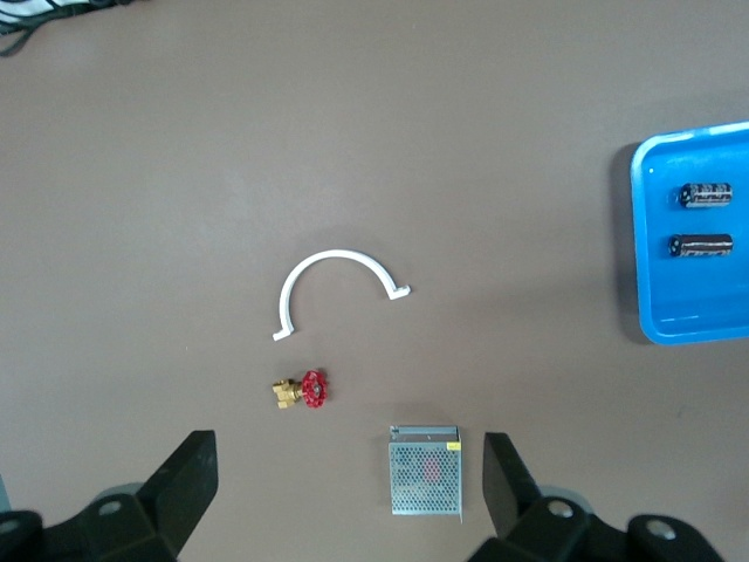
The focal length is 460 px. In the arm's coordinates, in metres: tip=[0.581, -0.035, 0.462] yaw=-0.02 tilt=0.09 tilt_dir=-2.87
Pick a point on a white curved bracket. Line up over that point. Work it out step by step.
White curved bracket: at (393, 292)
Where the gripper would land: (399, 294)
Gap right in the picture ≈ -0.007 m
Gap up in the picture ≈ 0.003 m
Picture right, in the arm's axes = (cos(yaw), sin(yaw)) = (cos(-0.02), sin(-0.02)) = (1.000, -0.020)
Picture up, in the arm's axes = (-sin(yaw), cos(yaw)) = (0.020, 1.000)
Move = gap right * picture right + gap up * picture up = -0.007 * (1.000, -0.020) + 0.003 * (0.020, 1.000) = (-0.007, 0.003) m
Target = tip + move = (0.581, -0.035) + (-0.007, 0.003) = (0.574, -0.032) m
Length of the move = sqrt((-0.007)^2 + 0.003^2) = 0.008 m
Lined up to begin with (within 0.02 m)? 0.008 < 0.02, so yes
